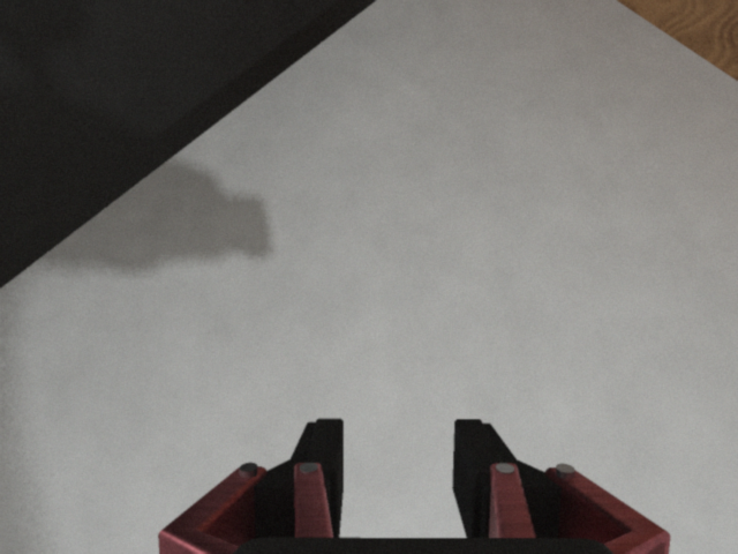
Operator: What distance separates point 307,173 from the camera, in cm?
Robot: Approx. 48.5 cm.
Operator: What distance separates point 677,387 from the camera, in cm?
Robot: Approx. 43.1 cm.
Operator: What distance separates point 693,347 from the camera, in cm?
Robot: Approx. 44.4 cm.
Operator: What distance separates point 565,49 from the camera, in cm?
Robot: Approx. 55.1 cm.
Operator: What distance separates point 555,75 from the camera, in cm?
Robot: Approx. 53.8 cm.
